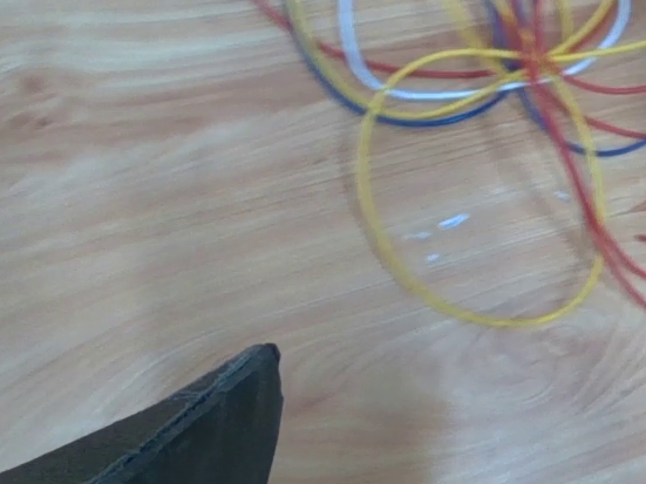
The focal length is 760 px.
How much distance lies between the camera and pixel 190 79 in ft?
0.78

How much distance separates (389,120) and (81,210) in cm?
9.2

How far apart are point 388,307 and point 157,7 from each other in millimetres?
113

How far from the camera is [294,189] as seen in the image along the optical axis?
23.3 centimetres

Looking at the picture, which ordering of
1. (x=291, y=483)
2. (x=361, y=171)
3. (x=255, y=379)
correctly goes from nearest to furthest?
(x=255, y=379) → (x=291, y=483) → (x=361, y=171)

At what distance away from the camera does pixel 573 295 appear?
23.2 centimetres

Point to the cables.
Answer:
[624, 75]

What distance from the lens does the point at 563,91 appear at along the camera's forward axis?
0.25 meters

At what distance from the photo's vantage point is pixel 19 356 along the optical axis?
21.7cm

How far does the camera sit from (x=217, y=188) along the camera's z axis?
0.23 m

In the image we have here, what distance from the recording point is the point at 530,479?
0.22m

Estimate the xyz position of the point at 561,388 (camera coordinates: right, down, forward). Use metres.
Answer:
(0.073, 0.045, 0.225)

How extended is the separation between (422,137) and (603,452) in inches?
4.47

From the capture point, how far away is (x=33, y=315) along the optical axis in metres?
0.22

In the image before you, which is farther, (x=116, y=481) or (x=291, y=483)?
(x=291, y=483)

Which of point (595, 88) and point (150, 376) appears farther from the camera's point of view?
point (595, 88)

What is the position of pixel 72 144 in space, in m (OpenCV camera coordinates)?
(-0.068, -0.027, 0.231)

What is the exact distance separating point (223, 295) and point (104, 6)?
92 millimetres
